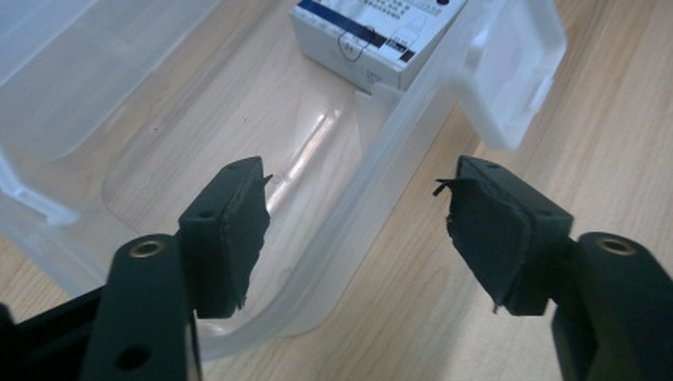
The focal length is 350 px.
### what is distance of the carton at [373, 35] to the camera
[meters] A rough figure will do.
0.20 metres

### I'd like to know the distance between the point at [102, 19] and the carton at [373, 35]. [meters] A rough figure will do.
0.24 metres

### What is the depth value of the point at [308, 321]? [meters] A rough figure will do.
0.18 metres

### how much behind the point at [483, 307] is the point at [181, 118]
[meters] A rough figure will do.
0.07 metres

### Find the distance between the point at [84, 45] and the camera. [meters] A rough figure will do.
0.28 metres

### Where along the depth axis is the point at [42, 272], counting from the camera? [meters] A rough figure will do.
0.21 metres

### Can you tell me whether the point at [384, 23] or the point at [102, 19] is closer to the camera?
the point at [384, 23]

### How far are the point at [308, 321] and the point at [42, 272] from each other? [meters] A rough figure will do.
0.17 metres

